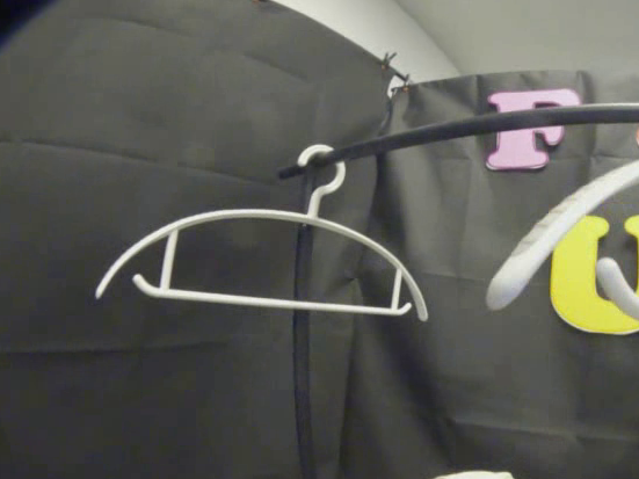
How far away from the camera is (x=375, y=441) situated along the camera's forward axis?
838mm

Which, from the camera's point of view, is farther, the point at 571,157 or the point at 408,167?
the point at 408,167

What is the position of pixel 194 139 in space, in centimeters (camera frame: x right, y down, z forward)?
(-29.7, -26.2, 78.6)

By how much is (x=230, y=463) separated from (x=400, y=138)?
80.0cm

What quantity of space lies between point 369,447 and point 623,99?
1359 millimetres

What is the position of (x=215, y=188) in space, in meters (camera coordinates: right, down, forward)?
(-0.239, -0.135, 0.809)

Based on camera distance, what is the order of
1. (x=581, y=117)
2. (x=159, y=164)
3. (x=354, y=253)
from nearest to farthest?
(x=581, y=117) → (x=159, y=164) → (x=354, y=253)

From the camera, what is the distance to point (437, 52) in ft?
6.310

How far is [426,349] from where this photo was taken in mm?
856

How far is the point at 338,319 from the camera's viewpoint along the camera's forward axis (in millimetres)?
955

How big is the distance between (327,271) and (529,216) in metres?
0.553

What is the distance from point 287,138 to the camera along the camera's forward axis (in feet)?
3.131

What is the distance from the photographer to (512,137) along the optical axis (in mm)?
939

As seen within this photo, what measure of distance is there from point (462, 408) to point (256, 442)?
1.658ft

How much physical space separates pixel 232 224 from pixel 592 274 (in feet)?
2.715

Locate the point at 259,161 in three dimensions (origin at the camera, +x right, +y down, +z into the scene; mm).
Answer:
(-157, -218, 893)

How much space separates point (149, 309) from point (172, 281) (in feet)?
0.257

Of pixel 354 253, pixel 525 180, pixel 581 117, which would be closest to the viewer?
pixel 581 117

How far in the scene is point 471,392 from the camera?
2.434 ft

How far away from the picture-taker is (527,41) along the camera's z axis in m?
1.707

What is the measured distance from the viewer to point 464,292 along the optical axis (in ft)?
2.797

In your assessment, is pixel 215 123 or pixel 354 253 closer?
pixel 215 123

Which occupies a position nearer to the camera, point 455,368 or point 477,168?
point 455,368
